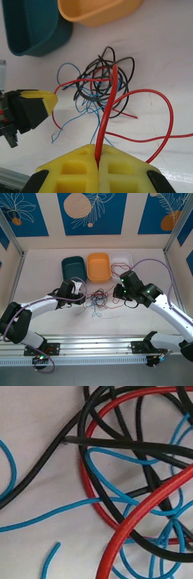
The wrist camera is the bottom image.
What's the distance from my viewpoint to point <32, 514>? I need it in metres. about 0.152 metres
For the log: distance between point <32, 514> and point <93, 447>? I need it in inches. about 1.7 inches
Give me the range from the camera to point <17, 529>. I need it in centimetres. about 14.8 centimetres
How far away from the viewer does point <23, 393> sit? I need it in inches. about 6.2 inches
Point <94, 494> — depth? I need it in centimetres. about 16.6 centimetres
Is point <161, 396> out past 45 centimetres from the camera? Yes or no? no
